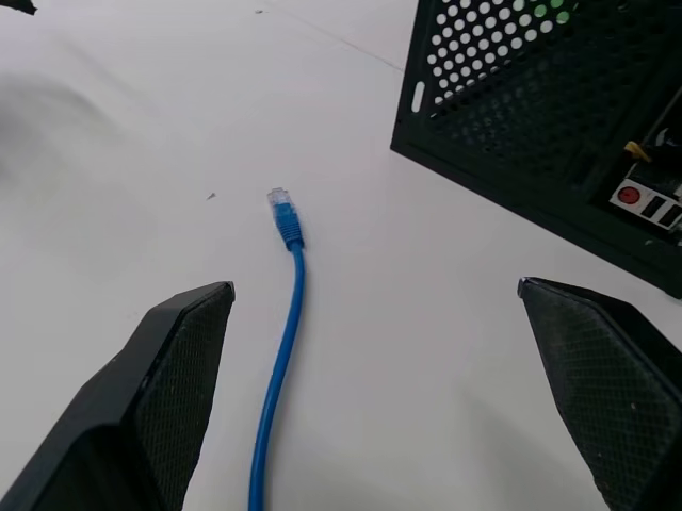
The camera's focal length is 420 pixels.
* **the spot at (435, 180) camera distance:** 272 millimetres
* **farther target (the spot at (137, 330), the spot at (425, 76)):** the spot at (425, 76)
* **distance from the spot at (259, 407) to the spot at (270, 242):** 87 millimetres
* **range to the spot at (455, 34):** 224 millimetres
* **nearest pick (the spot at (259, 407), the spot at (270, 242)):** the spot at (259, 407)
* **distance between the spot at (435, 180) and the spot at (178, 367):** 232 millimetres
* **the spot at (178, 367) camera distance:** 70 millimetres
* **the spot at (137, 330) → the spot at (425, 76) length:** 228 millimetres
